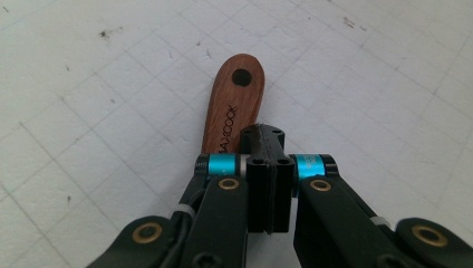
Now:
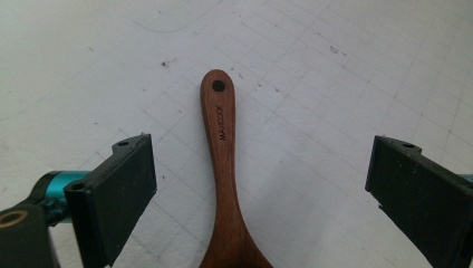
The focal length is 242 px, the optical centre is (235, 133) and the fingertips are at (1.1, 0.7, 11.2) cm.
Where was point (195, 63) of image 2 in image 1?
[148, 34]
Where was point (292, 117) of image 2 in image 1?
[277, 117]
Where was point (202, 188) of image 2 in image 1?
[123, 218]
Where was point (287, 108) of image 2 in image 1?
[270, 103]
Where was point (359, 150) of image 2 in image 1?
[373, 171]
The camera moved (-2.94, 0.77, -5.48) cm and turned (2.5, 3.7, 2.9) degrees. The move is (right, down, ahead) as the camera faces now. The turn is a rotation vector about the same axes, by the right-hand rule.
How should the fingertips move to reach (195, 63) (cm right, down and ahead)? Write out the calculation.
In image 1: (148, 34)
Lens distortion: small
With the camera's turn undone = (148, 34) rotated by (-2.5, -3.7, -2.9) degrees = (127, 49)
Parallax in x = 127 - 195 = -68 px
Pixels from centre = 127 - 235 = -108 px
Depth = (focal length * move right - pixels from centre * move ahead) / parallax = (242 * (-2.94) - (-108) * (-5.48)) / (-68) = (-711.48 - 591.84) / (-68) = -1303.32 / (-68) = 19.2 cm
Right of the camera = (x - centre x) * depth / focal length = (195 - 235) * 19.2 / 242 = -3.2 cm
Down from the camera = (y - centre y) * depth / focal length = (63 - 133) * 19.2 / 242 = -5.6 cm
Offset = (right, down, depth) - fingertips = (-3.2, -5.6, 19.2) - (1.1, 0.7, 11.2) = (-4.3, -6.3, 8.0) cm
Between the fingers? no
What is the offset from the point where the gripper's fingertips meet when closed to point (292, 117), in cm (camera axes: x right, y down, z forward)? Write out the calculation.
In image 1: (277, 117)
Lens distortion: small
With the camera's turn undone = (277, 117) rotated by (-2.5, -3.7, -2.9) degrees = (260, 126)
Parallax in x = 260 - 292 = -32 px
Pixels from centre = 260 - 235 = 25 px
Depth = (focal length * move right - pixels from centre * move ahead) / parallax = (242 * (-2.94) - 25 * (-5.48)) / (-32) = (-711.48 - (-137)) / (-32) = -574.48 / (-32) = 18.0 cm
Right of the camera = (x - centre x) * depth / focal length = (292 - 235) * 18.0 / 242 = 4.2 cm
Down from the camera = (y - centre y) * depth / focal length = (117 - 133) * 18.0 / 242 = -1.2 cm
Offset = (right, down, depth) - fingertips = (4.2, -1.2, 18.0) - (1.1, 0.7, 11.2) = (3.1, -1.9, 6.8) cm
Between the fingers? no
